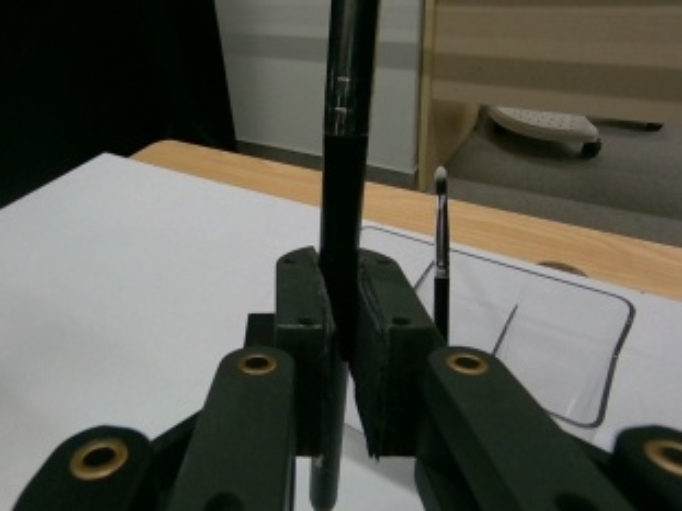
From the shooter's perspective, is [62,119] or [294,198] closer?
[294,198]

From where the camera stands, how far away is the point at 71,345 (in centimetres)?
33.5

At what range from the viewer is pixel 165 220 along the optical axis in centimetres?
46.5

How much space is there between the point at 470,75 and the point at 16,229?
1.24 m

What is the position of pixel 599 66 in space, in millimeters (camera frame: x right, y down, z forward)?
(630, -463, 1239)

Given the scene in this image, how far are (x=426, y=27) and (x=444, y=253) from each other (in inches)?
49.88

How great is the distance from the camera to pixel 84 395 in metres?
0.30

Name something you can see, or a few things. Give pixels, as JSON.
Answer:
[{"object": "black brush", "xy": [349, 139]}]

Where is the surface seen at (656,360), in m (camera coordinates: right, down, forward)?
(0.190, 0.064, 0.308)

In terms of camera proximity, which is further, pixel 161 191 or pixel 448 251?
pixel 161 191

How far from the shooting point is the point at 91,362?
321 millimetres

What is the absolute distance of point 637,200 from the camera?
154.0 cm

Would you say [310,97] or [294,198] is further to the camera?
[310,97]

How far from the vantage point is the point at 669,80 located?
119.1cm

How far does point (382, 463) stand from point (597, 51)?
1.28 metres

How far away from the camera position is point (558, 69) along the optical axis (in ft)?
4.20

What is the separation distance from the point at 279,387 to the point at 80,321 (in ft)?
1.17

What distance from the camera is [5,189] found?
104.9 cm
